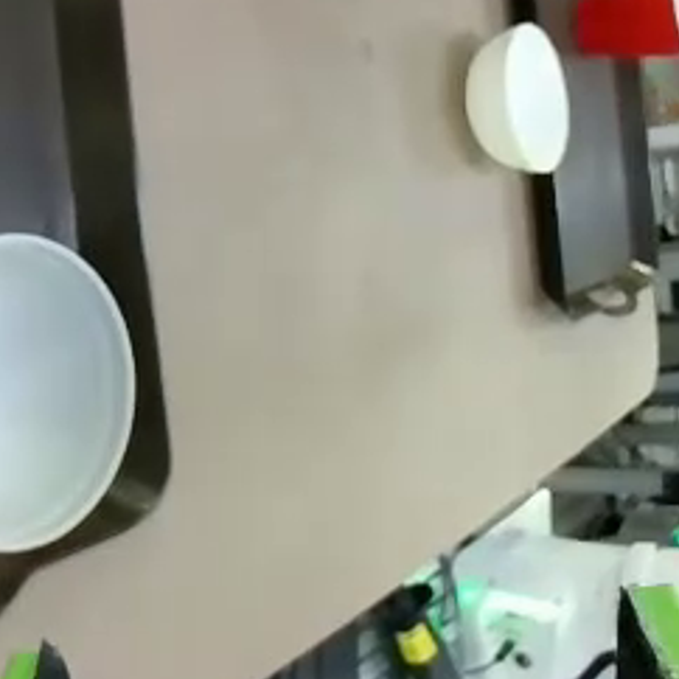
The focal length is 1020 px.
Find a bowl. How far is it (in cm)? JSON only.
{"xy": [1, 354], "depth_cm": 39.3}
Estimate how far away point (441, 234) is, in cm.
76.6
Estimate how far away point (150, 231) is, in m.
0.505
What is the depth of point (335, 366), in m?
0.631
